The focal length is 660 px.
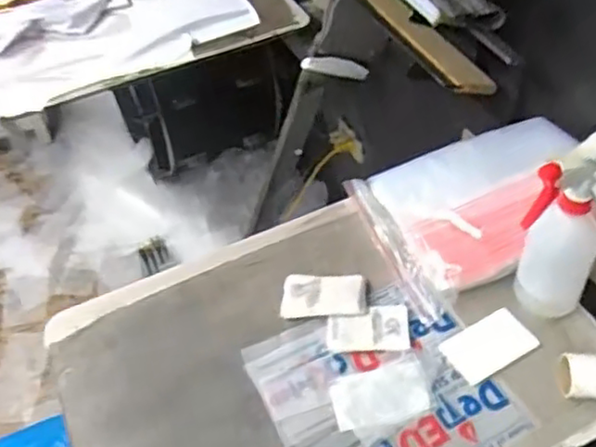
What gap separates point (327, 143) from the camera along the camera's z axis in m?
1.72

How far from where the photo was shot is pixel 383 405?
68.2cm

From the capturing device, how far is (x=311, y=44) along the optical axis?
1.22m

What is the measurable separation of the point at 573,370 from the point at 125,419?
0.46 m

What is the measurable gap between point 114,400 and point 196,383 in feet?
0.29

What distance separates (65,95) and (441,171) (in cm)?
64.2

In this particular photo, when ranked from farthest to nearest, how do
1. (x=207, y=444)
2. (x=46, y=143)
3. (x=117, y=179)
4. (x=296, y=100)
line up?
1. (x=46, y=143)
2. (x=117, y=179)
3. (x=296, y=100)
4. (x=207, y=444)

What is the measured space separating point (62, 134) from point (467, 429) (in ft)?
6.74

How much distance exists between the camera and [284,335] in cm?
75.3

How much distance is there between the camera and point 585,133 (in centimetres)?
87.6

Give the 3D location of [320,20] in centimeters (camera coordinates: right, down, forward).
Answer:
(4.1, -36.9, 120.9)

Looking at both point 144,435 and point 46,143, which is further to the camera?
point 46,143

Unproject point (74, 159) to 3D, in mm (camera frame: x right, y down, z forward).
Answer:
(-820, -233, 2456)

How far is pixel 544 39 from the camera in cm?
89.1

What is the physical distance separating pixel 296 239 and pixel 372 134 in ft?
2.88

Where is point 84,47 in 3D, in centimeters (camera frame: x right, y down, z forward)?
(-38.3, -31.6, 120.2)

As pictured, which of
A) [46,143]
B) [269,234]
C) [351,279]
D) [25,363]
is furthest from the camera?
[46,143]

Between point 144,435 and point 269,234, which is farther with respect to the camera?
point 269,234

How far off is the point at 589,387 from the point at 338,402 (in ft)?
0.82

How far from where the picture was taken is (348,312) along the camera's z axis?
0.76 metres

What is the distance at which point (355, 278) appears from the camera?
30.99 inches

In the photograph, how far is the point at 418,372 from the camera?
0.70 metres
